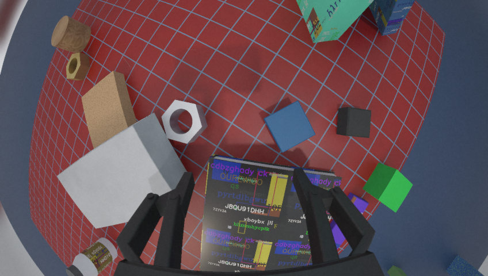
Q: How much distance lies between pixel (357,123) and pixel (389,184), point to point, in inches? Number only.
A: 2.8
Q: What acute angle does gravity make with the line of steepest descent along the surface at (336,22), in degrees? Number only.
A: 0
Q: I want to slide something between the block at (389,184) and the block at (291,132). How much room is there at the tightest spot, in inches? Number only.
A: 3.8
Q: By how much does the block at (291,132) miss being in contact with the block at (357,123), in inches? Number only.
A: 1.3
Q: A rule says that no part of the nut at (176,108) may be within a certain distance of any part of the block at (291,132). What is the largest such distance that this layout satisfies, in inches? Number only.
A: 2.3
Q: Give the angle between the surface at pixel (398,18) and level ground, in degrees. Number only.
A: 90
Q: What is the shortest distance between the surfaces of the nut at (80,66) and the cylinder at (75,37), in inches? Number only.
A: 0.4
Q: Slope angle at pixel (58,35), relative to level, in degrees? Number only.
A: 0
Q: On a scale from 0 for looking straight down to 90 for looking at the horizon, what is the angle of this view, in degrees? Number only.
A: 7
